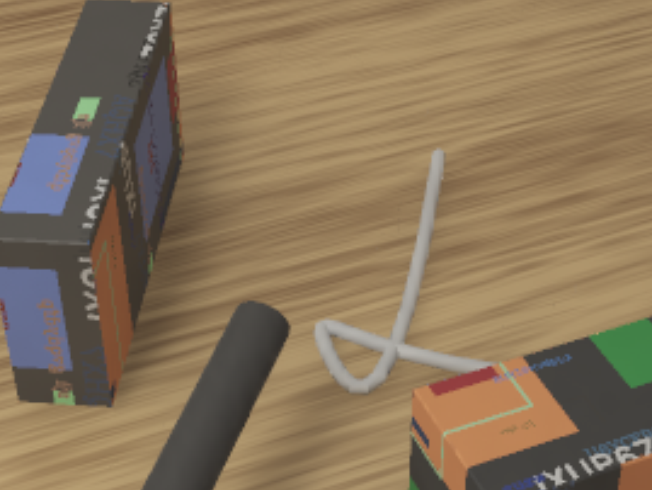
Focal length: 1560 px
From where the picture was taken, the box @ (90, 204) is about 60.2 cm away.
From where the picture was taken, the spot at (49, 105) is about 65.5 cm away.
The depth of the spot at (534, 437) is 51.2 cm.
Between the spot at (408, 321) and the spot at (616, 391), the one that lies farther from the camera is the spot at (408, 321).
Measured from the camera, the spot at (15, 462) is 61.3 cm away.
